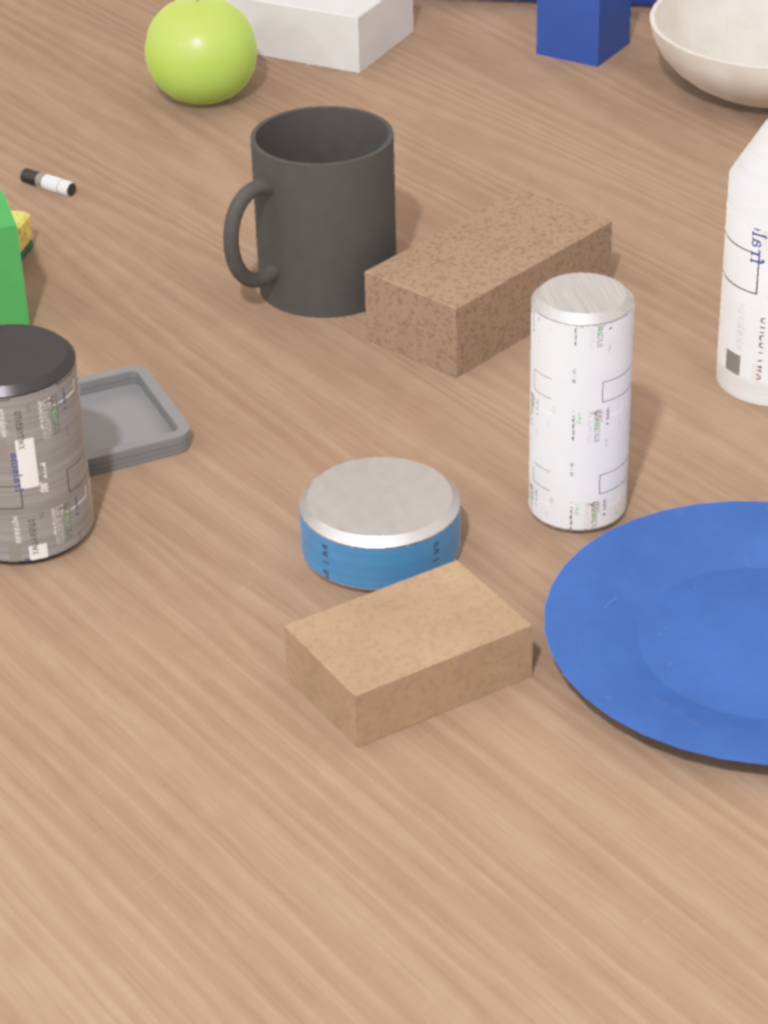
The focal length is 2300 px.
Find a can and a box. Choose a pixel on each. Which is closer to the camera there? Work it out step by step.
Can: at (379, 522), depth ≈ 119.1 cm
Box: at (480, 280), depth ≈ 138.3 cm
Depths: 119.1 < 138.3
Closer to the camera: can
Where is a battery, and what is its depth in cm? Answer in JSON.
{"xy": [48, 182], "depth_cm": 160.5}
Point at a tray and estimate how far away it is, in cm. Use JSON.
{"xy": [129, 420], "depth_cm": 134.4}
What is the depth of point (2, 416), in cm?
117.3
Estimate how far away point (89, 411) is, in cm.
135.4
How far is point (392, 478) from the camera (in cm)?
122.6
